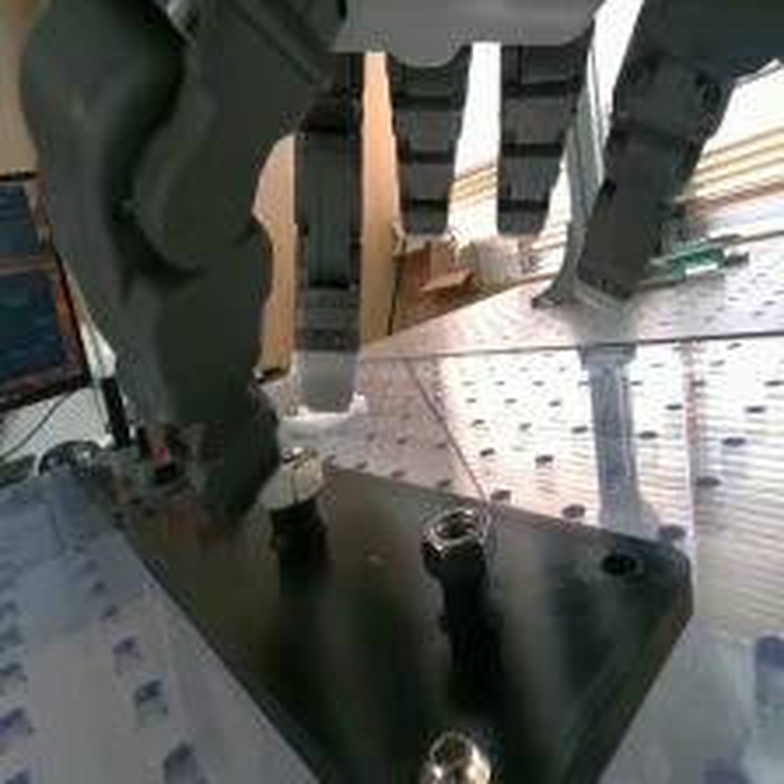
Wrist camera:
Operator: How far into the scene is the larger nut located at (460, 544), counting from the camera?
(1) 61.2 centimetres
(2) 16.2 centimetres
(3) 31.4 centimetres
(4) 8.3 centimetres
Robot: 4
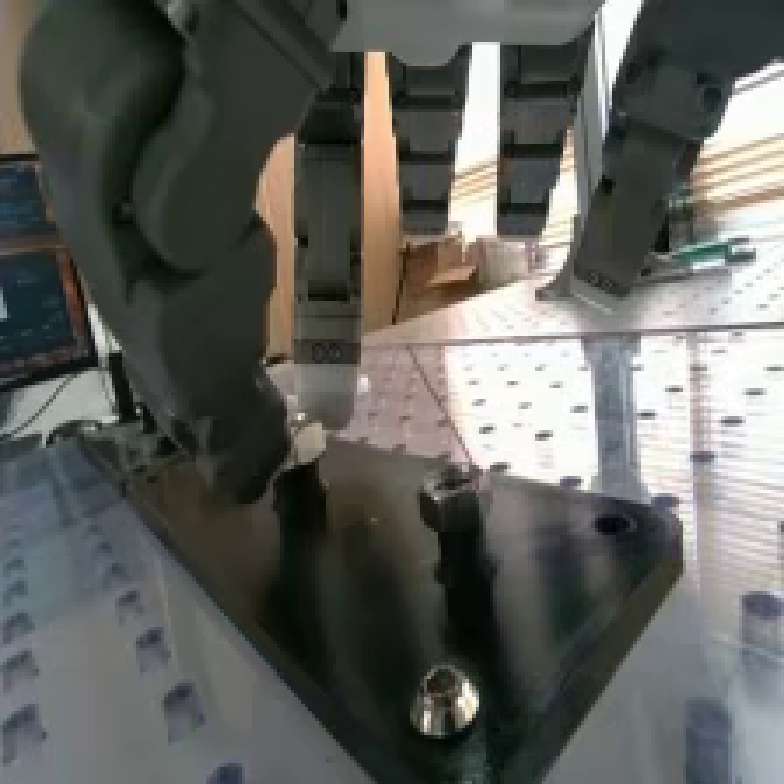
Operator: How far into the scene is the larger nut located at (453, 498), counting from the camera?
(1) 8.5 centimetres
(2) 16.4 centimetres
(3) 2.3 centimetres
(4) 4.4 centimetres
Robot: 1
